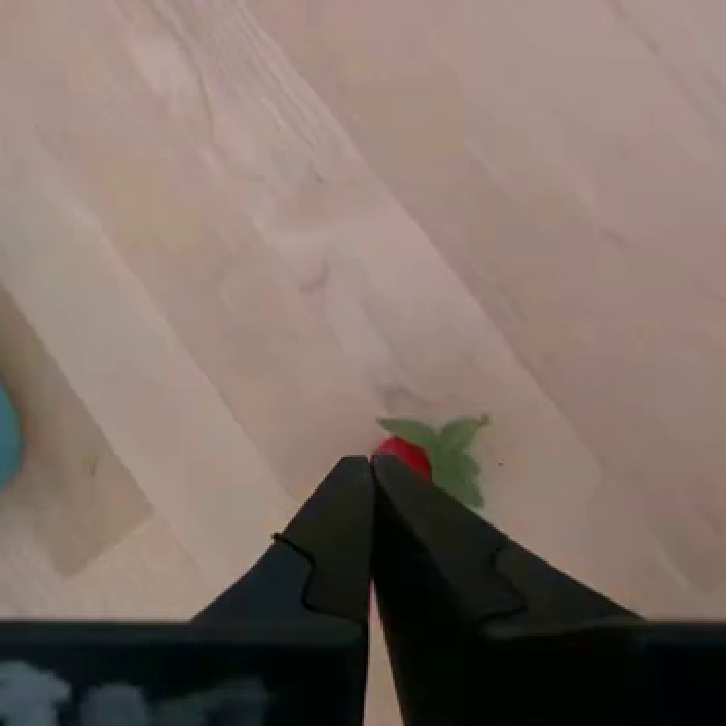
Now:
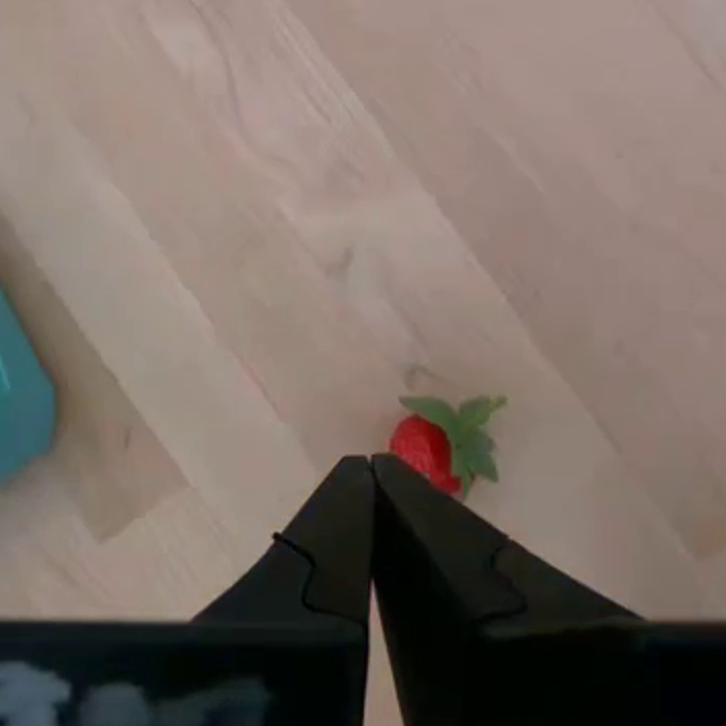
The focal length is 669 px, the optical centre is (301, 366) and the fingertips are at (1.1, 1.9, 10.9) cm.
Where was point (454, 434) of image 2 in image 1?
[435, 457]
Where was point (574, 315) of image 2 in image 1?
[559, 331]
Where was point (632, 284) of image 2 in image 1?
[617, 299]
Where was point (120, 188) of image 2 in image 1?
[91, 208]
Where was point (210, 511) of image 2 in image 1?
[181, 541]
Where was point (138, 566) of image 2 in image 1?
[103, 602]
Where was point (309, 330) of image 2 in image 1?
[283, 350]
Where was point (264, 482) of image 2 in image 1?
[236, 510]
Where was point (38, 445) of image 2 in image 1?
out of view
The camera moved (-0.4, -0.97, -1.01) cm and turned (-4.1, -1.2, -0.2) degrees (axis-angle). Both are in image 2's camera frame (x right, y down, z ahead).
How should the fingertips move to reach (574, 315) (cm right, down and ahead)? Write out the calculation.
In image 1: (559, 331)
Lens distortion: small
With the camera's turn undone = (559, 331) rotated by (4.1, 1.2, 0.2) degrees = (577, 283)
Shift in y = 283 - 315 = -32 px
Pixels from centre = 283 - 366 = -83 px
Depth = (focal length * move down - pixels from centre * move ahead) / shift = (669 * (-0.97) - (-83) * (-1.01)) / (-32) = (-648.93 - 83.83) / (-32) = -732.76 / (-32) = 22.9 cm
Right of the camera = (x - centre x) * depth / focal length = (574 - 301) * 22.9 / 669 = 9.3 cm
Down from the camera = (y - centre y) * depth / focal length = (315 - 366) * 22.9 / 669 = -1.7 cm
Offset = (right, down, depth) - fingertips = (9.3, -1.7, 22.9) - (1.1, 1.9, 10.9) = (8.2, -3.6, 12.0) cm
Between the fingers? no
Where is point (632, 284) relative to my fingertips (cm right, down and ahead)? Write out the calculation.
In image 1: (617, 299)
Lens distortion: small
With the camera's turn undone = (617, 299) rotated by (4.1, 1.2, 0.2) degrees = (638, 250)
Shift in y = 250 - 284 = -34 px
Pixels from centre = 250 - 366 = -116 px
Depth = (focal length * move down - pixels from centre * move ahead) / shift = (669 * (-0.97) - (-116) * (-1.01)) / (-34) = (-648.93 - 117.16) / (-34) = -766.09 / (-34) = 22.5 cm
Right of the camera = (x - centre x) * depth / focal length = (632 - 301) * 22.5 / 669 = 11.1 cm
Down from the camera = (y - centre y) * depth / focal length = (284 - 366) * 22.5 / 669 = -2.8 cm
Offset = (right, down, depth) - fingertips = (11.1, -2.8, 22.5) - (1.1, 1.9, 10.9) = (10.0, -4.7, 11.6) cm
Between the fingers? no
